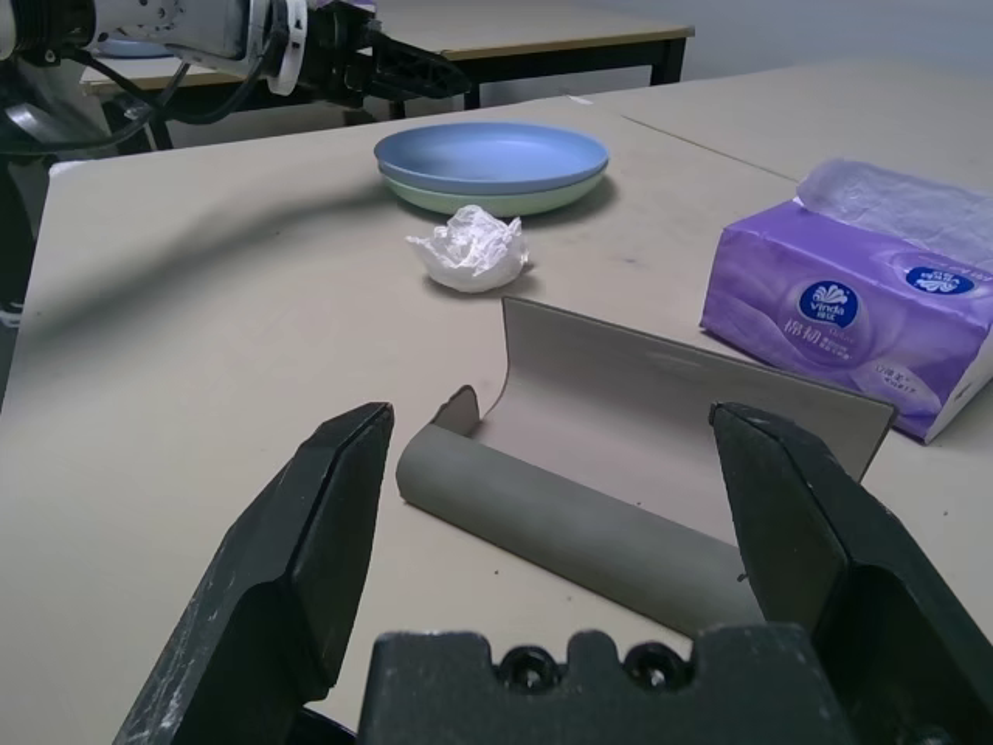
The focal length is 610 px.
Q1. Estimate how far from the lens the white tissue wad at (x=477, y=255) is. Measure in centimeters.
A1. around 35.6 cm

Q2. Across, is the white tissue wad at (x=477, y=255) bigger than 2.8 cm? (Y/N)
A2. Y

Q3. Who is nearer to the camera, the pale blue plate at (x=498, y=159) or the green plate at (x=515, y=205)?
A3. the green plate

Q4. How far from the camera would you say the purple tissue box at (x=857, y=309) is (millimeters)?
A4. around 272 mm

